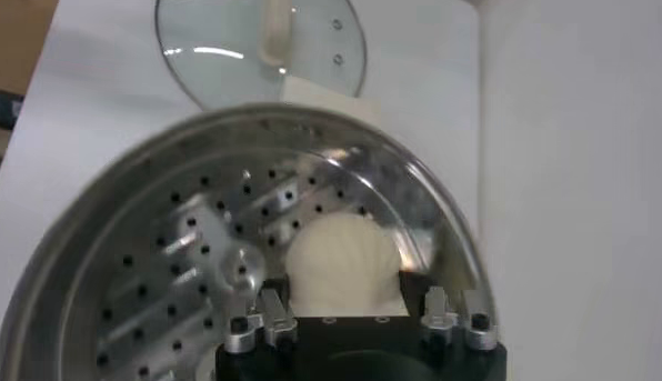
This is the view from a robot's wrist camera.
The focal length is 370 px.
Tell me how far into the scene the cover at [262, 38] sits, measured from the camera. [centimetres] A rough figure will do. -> 48 centimetres
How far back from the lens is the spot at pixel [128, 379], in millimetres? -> 238 millimetres
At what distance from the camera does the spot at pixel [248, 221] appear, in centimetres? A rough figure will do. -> 29 centimetres
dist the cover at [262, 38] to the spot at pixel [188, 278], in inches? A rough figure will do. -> 13 inches
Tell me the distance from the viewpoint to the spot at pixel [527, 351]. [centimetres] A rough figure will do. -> 43 centimetres
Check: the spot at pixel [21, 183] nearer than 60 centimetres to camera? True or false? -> true
